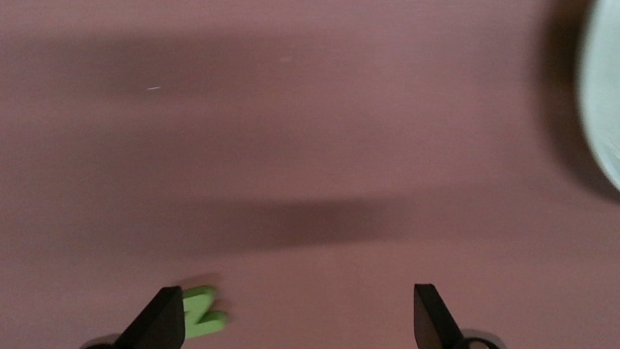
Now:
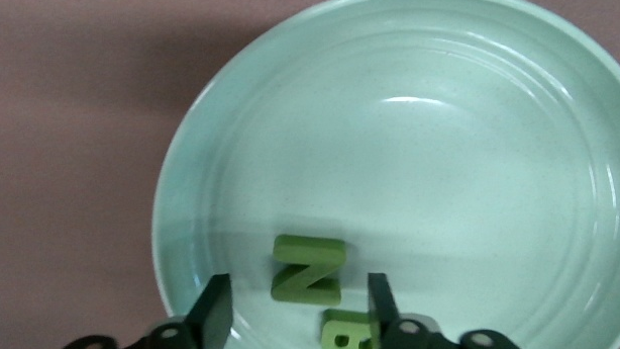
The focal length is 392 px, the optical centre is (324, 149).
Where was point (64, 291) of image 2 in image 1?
[442, 141]
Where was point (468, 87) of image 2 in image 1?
out of view
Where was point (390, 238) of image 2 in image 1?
out of view
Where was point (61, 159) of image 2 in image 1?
[454, 18]
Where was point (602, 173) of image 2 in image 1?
out of view
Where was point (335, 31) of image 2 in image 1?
out of view
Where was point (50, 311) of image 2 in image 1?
[430, 161]
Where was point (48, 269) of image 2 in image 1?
[433, 123]
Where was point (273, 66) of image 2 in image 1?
out of view
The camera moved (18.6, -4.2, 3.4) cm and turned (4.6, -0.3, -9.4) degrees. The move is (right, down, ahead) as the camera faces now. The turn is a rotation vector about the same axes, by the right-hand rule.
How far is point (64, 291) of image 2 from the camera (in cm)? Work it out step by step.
In image 1: (442, 141)
Lens distortion: small
Corrected for the turn = (442, 141) rotated by (-4.6, 0.3, 9.4) degrees = (442, 192)
Shift in x = 442 - 64 = 378 px
Pixels from centre = 442 - 324 = 118 px
Depth = (focal length * move right - pixels from centre * move ahead) / shift = (392 * 18.6 - 118 * 3.4) / 378 = (7291.2 - 401.2) / 378 = 6890 / 378 = 18.2 cm
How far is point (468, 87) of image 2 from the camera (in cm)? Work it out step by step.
In image 1: out of view, so can't triangulate
Depth: about 15.4 cm
